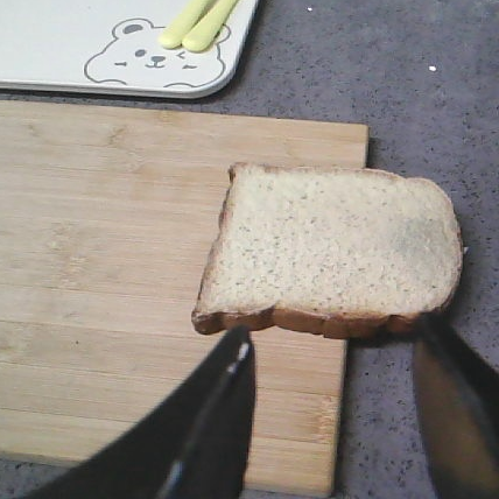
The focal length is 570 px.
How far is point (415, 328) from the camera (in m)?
0.296
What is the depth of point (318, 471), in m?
0.256
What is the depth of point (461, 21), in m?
0.518
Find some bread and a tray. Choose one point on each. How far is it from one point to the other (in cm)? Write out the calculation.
Bread: at (335, 253), depth ≈ 31.2 cm
Tray: at (68, 15), depth ≈ 53.1 cm
Offset across the image ≈ 31.8 cm
Depth offset = 53.1 − 31.2 = 21.9 cm
Distance = √(offset across the image² + depth offset²) = √(31.8² + 21.9²) = 38.6 cm
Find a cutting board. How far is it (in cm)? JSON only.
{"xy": [89, 204], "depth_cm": 36.0}
